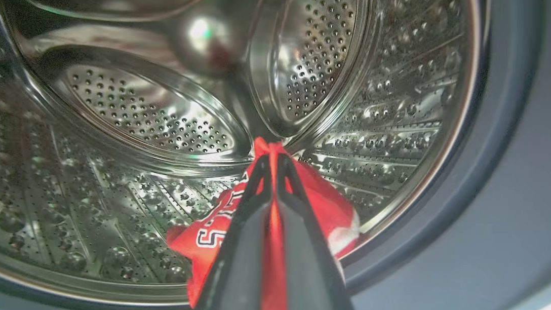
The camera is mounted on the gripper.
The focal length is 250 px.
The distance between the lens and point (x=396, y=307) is 0.185 meters.
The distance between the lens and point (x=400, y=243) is 0.203 meters.
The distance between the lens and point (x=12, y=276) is 0.159 meters.
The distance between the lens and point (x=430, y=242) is 0.177 meters.
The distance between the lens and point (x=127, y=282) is 0.227 meters.
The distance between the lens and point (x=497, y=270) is 0.134 meters.
